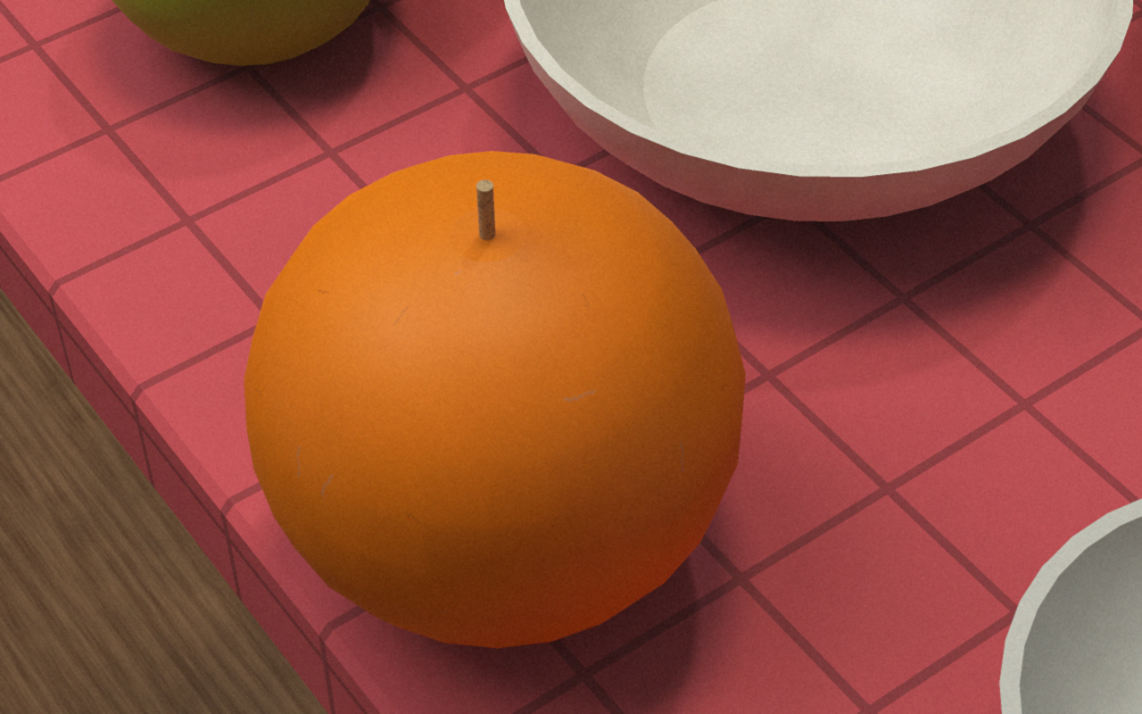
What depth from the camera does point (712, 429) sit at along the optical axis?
34.5cm

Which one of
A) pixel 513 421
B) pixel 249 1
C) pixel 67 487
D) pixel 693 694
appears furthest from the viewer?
pixel 67 487

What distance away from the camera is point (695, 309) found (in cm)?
34.6

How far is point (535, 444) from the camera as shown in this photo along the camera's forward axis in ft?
1.075

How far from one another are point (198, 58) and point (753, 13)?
11.9 centimetres

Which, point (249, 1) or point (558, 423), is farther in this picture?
point (249, 1)

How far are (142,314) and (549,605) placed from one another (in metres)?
0.128

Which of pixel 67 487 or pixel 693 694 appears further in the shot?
pixel 67 487

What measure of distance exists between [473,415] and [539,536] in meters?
0.021

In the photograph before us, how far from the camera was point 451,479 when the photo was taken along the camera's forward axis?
328 mm

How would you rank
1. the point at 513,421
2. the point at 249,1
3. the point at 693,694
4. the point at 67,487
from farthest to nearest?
the point at 67,487, the point at 249,1, the point at 693,694, the point at 513,421

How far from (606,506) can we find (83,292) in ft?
0.483

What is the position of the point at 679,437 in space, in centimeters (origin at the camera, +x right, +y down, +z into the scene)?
(1.6, 1.2, 33.9)

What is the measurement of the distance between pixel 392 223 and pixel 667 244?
43mm

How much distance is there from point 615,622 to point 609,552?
0.047 metres

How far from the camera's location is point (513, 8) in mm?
433

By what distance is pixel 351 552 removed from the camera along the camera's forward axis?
34.1cm

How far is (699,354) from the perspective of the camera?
1.126ft

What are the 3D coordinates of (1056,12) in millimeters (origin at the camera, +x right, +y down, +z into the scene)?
(99, -70, 459)

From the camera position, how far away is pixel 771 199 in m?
0.411

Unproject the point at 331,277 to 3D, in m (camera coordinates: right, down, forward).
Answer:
(-0.037, -0.012, 0.342)

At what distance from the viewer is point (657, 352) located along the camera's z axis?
33.6cm
